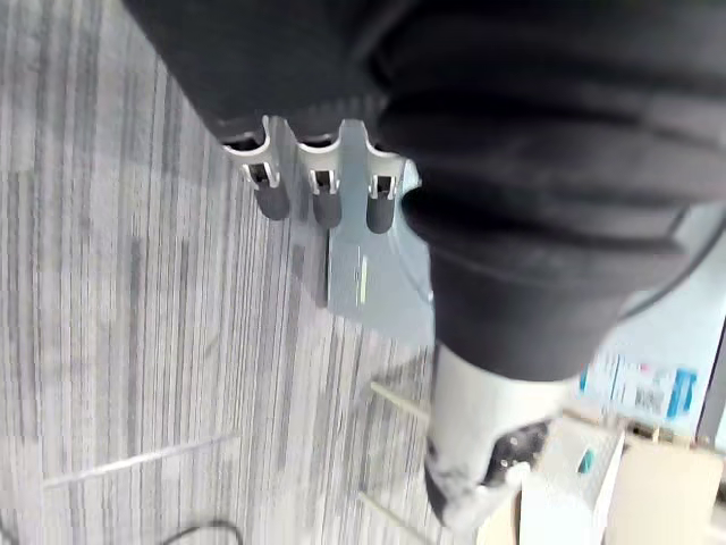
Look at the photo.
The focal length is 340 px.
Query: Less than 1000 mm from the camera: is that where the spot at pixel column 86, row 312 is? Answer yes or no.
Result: yes
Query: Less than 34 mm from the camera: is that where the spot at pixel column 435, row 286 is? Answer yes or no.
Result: no
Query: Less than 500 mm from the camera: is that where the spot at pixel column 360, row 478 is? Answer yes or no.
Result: no
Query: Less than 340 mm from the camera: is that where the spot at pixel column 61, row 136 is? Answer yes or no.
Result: no
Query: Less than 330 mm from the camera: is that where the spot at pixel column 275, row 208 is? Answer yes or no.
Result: yes
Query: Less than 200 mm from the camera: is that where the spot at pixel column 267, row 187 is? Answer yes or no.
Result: yes
